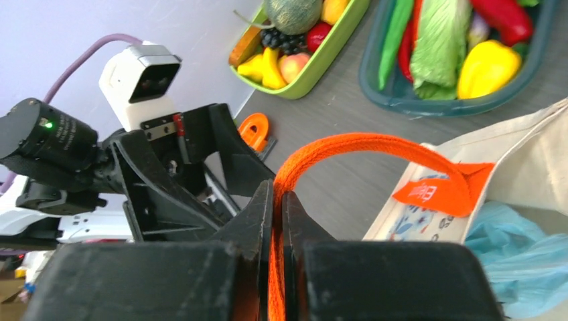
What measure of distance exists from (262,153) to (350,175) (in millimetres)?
233

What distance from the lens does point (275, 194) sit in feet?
0.427

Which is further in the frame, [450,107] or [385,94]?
[385,94]

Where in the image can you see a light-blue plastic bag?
(516, 247)

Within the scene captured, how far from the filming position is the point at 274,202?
0.122 meters

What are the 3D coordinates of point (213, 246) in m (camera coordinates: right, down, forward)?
(-0.009, 0.010, 0.035)

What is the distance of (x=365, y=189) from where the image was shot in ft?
1.733

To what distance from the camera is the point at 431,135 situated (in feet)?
1.612

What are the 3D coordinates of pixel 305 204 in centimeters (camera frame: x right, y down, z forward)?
(4.1, 8.9, 59.1)

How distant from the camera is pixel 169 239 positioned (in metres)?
0.225

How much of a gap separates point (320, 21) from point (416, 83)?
10.70 inches

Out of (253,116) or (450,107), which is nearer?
(450,107)

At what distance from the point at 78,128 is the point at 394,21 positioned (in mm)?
530

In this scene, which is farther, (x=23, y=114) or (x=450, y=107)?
(x=450, y=107)

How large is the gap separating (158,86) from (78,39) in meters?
0.483

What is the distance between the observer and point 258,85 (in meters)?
0.672

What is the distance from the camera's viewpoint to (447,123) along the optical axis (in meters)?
0.484

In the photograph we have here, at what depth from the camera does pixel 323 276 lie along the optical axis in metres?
0.033
